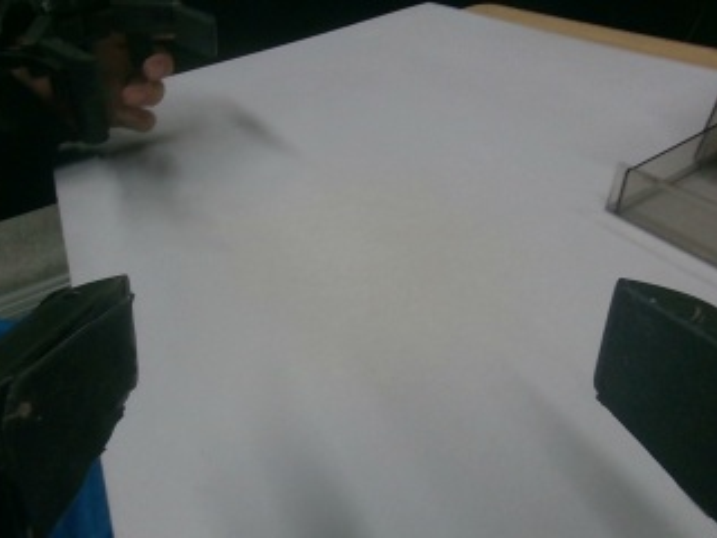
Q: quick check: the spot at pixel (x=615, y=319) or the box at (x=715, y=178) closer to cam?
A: It's the spot at pixel (x=615, y=319).
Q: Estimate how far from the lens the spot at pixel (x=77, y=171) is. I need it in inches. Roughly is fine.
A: It's roughly 15 inches from the lens.
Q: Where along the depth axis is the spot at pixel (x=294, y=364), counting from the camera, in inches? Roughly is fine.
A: Approximately 9 inches.
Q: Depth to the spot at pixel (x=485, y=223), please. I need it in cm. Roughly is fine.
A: It's 29 centimetres away.
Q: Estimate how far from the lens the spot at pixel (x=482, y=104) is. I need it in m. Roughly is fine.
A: I'd estimate 0.41 metres.
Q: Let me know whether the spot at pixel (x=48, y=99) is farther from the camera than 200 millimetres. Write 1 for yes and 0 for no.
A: 1
